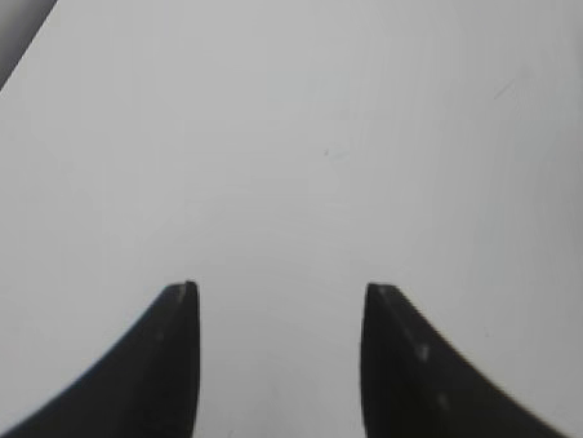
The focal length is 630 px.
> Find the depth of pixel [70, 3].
Estimated at 59.7 cm.
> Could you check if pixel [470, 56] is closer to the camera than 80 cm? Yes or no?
yes
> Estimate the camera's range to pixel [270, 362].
Roughly 38.0 cm from the viewpoint.
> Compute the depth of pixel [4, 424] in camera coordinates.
That's 35.4 cm.
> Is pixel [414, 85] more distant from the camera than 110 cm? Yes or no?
no
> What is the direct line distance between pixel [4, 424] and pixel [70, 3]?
Around 40.7 cm, point to point.
